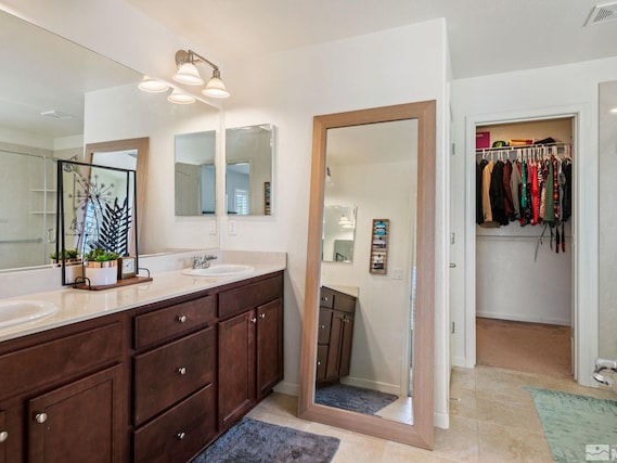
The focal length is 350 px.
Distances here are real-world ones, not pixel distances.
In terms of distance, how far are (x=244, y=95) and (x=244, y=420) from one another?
7.57 ft

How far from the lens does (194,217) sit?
8.51 ft

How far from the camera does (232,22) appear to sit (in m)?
2.24

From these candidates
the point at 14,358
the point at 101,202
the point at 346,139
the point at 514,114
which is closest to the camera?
the point at 14,358

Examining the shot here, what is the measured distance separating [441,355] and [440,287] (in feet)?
1.35

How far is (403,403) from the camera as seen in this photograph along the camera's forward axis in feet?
6.81

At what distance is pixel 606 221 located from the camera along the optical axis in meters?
2.72

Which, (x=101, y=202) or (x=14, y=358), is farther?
(x=101, y=202)

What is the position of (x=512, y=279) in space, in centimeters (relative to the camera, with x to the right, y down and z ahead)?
(267, 63, 465)

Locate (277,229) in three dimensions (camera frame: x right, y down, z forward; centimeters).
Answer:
(-24, -2, 263)

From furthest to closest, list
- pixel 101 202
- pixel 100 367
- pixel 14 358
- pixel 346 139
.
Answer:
1. pixel 346 139
2. pixel 101 202
3. pixel 100 367
4. pixel 14 358

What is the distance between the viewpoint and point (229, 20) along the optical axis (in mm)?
2217

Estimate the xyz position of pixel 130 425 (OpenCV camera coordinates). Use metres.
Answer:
(-0.72, 0.79, 1.42)

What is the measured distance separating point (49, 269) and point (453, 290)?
9.52 feet

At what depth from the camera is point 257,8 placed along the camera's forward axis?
2093 mm

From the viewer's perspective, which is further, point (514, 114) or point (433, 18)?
point (514, 114)

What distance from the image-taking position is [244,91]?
275cm

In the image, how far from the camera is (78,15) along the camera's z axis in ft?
5.82

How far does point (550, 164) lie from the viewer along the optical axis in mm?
3710

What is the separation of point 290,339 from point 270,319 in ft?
0.92

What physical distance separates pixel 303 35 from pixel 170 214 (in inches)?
59.5

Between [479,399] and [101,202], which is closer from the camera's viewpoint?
[101,202]

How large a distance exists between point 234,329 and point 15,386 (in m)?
1.09
